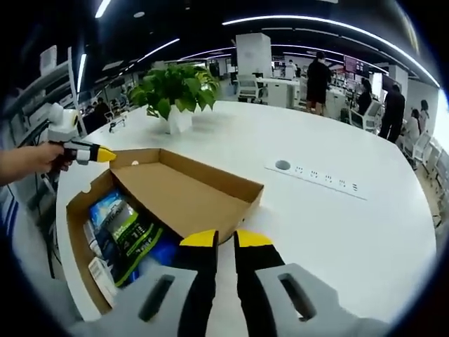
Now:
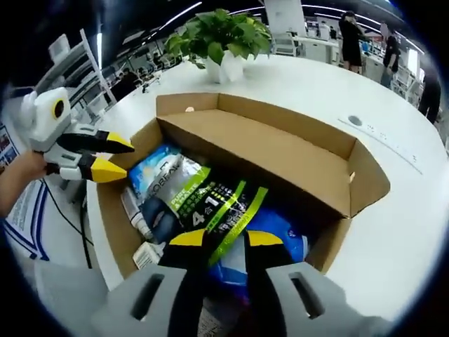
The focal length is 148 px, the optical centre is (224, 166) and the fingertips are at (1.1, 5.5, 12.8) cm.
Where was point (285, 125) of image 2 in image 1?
[205, 178]
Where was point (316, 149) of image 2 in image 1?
[224, 198]
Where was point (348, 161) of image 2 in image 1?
[249, 206]
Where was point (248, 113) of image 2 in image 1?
[179, 167]
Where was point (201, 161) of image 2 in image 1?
[134, 207]
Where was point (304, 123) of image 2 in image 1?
[219, 177]
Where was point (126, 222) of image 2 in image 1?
[86, 245]
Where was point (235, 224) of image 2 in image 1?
[143, 249]
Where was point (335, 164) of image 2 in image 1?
[233, 211]
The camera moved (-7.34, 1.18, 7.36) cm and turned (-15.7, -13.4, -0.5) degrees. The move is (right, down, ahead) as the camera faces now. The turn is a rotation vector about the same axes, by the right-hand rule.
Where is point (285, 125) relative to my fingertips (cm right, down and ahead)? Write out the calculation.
In image 1: (205, 178)
Lens distortion: too large to triangulate
Depth ≈ 23.5 cm
Right of the camera ≈ 10.4 cm
Down from the camera ≈ -7.1 cm
Offset = (right, down, depth) - fingertips = (10.4, -7.1, 23.5) - (1.1, 5.5, 12.8) = (9.3, -12.6, 10.7) cm
Between the fingers? no
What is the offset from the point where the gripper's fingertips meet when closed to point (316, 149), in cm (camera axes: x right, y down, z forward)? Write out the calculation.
In image 1: (224, 198)
Lens distortion: too large to triangulate
Depth ≈ 18.4 cm
Right of the camera ≈ 13.1 cm
Down from the camera ≈ -2.3 cm
Offset = (right, down, depth) - fingertips = (13.1, -2.3, 18.4) - (1.1, 5.5, 12.8) = (12.0, -7.8, 5.6) cm
Between the fingers? no
